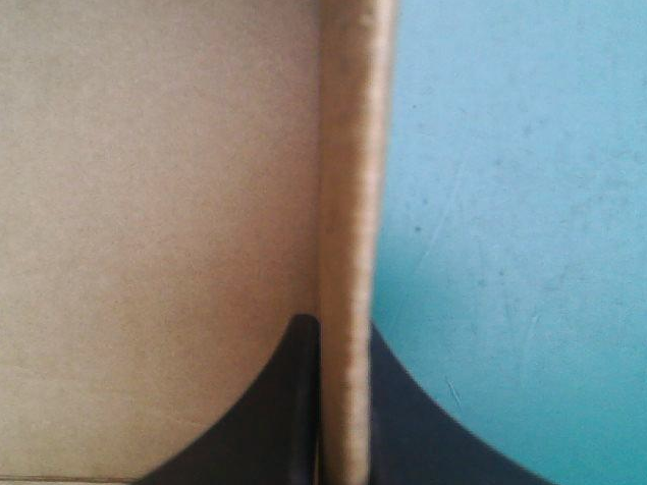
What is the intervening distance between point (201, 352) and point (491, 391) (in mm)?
96

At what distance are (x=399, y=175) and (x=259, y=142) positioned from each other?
0.05 meters

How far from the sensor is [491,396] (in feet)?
0.56

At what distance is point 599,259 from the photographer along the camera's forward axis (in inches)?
6.50

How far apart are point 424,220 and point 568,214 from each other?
0.05 metres

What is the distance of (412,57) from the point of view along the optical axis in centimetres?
15.5

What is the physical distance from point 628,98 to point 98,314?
181 millimetres

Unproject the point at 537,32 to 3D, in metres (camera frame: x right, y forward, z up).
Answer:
(0.067, 0.156, 0.066)

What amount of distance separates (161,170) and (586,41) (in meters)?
0.14

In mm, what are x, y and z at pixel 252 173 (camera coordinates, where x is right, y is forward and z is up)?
(-22, 155, 21)

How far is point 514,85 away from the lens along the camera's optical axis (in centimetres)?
15.7

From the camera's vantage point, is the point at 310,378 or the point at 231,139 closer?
the point at 310,378

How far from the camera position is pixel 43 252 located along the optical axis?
0.16m

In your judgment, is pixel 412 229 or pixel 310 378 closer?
pixel 310 378

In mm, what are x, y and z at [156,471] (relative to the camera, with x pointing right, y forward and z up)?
(-20, 64, -28)

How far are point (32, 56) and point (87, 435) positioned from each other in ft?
0.39

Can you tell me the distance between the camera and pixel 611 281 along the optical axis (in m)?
0.17

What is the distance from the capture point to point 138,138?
15.3cm

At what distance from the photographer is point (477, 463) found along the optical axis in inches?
2.56

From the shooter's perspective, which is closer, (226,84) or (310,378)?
(310,378)

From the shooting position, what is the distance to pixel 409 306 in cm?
16.5
